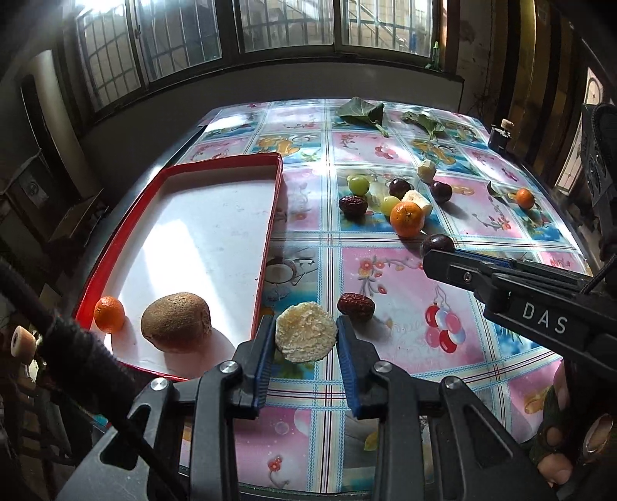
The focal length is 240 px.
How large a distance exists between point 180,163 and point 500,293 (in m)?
0.498

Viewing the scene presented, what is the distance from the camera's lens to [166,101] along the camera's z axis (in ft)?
3.387

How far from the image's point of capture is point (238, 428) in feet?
0.433

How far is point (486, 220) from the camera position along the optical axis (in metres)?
0.250

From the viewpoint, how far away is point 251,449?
0.121 meters

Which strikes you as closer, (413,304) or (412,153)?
(413,304)

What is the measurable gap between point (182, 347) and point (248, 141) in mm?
401

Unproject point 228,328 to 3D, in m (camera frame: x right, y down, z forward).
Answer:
(-0.064, 0.056, 0.182)

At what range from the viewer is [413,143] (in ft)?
1.267

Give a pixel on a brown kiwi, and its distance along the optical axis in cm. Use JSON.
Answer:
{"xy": [176, 322], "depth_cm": 14.4}

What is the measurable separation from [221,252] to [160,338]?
0.114 m

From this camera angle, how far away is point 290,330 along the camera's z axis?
0.350 feet

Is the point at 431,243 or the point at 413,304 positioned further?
the point at 413,304

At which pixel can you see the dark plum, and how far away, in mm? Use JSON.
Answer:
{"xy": [436, 245], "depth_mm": 142}

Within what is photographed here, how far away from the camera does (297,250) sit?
0.234 meters

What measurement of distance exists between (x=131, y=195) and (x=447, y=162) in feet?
1.858

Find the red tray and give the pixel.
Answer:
[262, 247]

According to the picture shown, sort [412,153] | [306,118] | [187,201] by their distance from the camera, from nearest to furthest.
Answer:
[187,201], [412,153], [306,118]

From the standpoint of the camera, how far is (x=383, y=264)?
21.7 cm

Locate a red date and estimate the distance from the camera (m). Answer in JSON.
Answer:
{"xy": [356, 306], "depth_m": 0.172}

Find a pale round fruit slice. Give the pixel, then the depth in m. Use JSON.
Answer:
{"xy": [305, 332], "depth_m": 0.107}

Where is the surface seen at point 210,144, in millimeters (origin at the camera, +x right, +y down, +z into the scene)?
(-200, -244, 428)
